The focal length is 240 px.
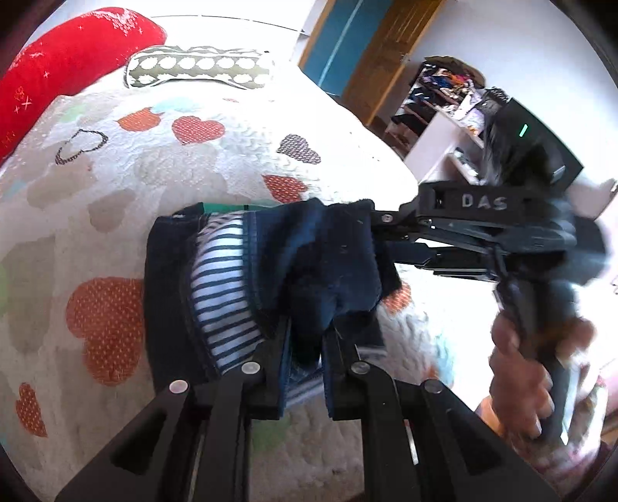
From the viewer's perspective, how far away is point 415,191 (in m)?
0.426

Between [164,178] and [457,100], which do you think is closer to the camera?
[164,178]

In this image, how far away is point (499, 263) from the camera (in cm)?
12.6

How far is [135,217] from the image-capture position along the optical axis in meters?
0.191

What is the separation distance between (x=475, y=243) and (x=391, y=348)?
0.144 m

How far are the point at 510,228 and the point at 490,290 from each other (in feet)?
1.315

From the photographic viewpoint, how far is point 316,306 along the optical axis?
0.107m

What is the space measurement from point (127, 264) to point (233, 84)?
55.2 centimetres

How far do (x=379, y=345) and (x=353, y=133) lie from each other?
0.465 m

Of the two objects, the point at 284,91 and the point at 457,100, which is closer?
the point at 284,91

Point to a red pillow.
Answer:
(66,58)

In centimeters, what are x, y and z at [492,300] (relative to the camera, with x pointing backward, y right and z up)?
(-34.5, 35.1, -7.7)

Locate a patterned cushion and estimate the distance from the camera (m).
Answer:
[201,70], 0.405 m

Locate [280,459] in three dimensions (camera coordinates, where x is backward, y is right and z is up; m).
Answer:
(-0.129, -0.020, -0.147)

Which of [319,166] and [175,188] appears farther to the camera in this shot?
[319,166]

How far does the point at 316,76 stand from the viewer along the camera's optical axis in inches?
94.90

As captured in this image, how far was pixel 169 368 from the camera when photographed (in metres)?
0.122

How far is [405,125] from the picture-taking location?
1.863 m

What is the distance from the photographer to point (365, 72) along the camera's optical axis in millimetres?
2178
